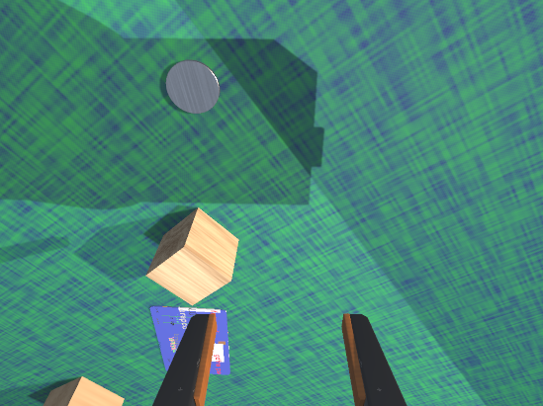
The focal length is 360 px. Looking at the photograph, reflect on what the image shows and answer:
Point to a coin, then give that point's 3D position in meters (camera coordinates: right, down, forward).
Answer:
[193,86], at (-0.034, -0.051, 0.156)

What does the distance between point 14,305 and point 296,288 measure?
0.203 meters

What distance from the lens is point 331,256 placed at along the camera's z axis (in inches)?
8.51

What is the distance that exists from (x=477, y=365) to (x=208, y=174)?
0.846 feet

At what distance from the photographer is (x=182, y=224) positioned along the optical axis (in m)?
0.199

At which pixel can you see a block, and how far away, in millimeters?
(194, 258), 178 millimeters

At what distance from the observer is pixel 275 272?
227 millimetres

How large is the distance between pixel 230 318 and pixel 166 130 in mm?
147

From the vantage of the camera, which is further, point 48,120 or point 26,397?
point 26,397

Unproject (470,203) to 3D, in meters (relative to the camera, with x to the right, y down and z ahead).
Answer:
(0.106, 0.001, 0.189)

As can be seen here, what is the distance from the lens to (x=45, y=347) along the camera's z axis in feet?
0.953

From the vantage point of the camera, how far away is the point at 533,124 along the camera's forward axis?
0.528ft

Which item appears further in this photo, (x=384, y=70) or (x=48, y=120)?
(x=48, y=120)

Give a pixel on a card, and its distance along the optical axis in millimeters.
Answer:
(175, 326), 265 millimeters

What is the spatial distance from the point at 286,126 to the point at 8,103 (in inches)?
5.15

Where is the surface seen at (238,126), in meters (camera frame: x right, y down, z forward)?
(-0.016, -0.036, 0.169)

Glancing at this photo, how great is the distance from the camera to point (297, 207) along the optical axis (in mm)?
196

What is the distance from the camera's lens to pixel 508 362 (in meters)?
0.274

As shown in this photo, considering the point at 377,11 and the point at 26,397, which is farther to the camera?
the point at 26,397

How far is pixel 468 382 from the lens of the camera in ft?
0.965
